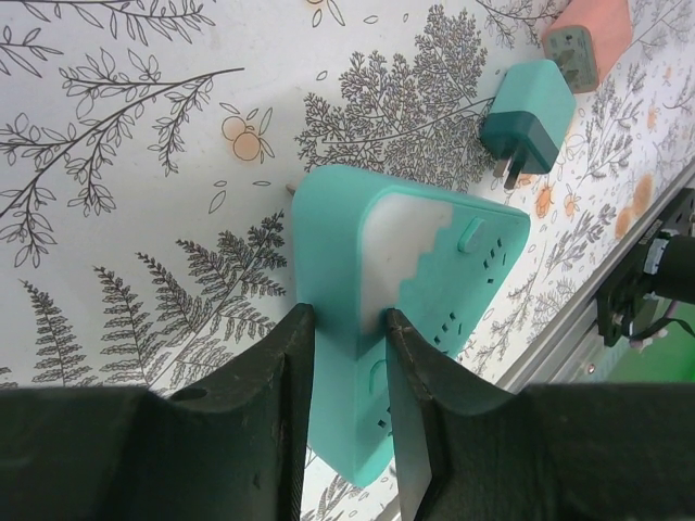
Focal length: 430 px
With pixel x increasing to the right, is the loose teal plug at x=527, y=114's x-coordinate minus the image centre's x positive or negative?
Answer: positive
Sideways bump of the loose teal plug at x=527, y=114 with the gripper: trailing edge is right or left, camera view?
Answer: left
If the teal socket strip at x=414, y=271 started tipping sideways toward the salmon plug at x=585, y=38, which side of the teal socket strip at x=414, y=271, right or left as the camera sees it, would need a brace?
Answer: right
Is it wrong to say the teal socket strip at x=414, y=271 isn't to the right of the salmon plug at x=585, y=38?
Answer: no
Ranking the objects by how close they appear to the image's bottom edge, closest first, does the loose teal plug at x=527, y=114 rank above the teal socket strip at x=414, y=271?
Answer: no
